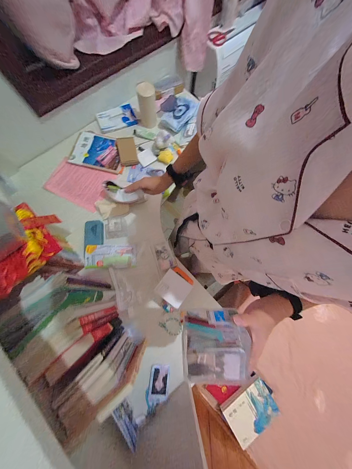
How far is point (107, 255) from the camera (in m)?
0.629
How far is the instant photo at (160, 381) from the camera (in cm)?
56.9
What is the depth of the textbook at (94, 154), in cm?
76.2
